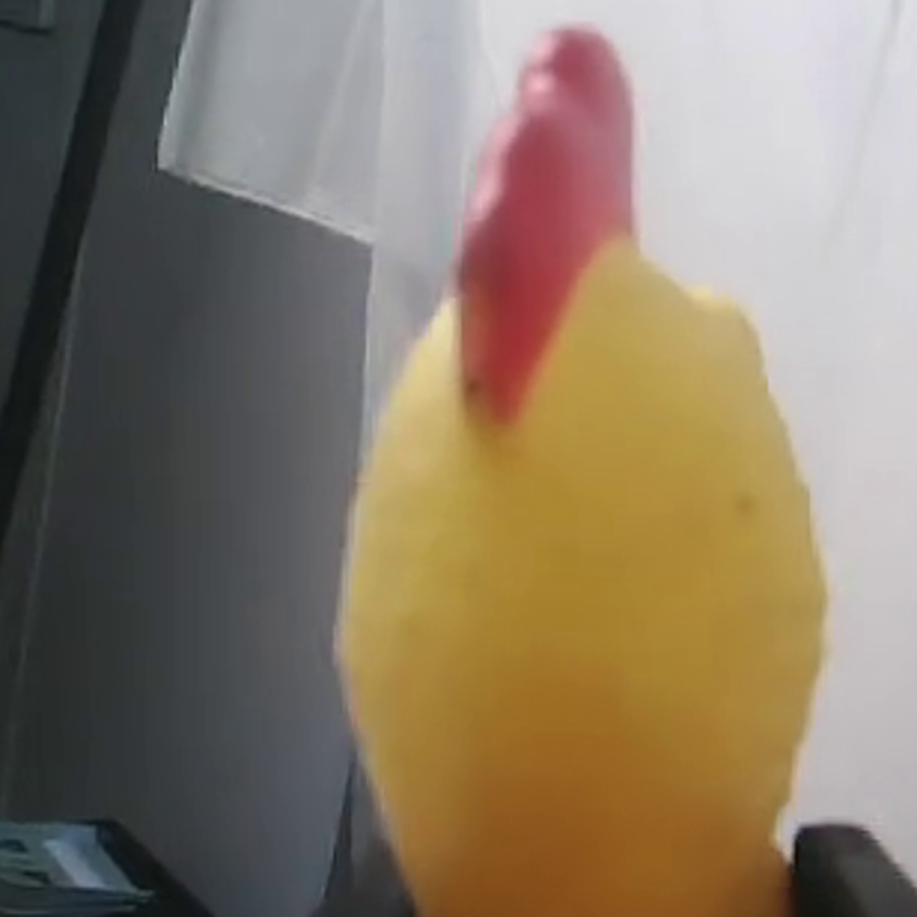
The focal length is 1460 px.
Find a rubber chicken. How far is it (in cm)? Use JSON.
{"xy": [582, 608], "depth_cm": 8.7}
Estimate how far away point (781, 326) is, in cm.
49.6
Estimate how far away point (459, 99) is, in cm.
67.2
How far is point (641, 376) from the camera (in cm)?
8.9
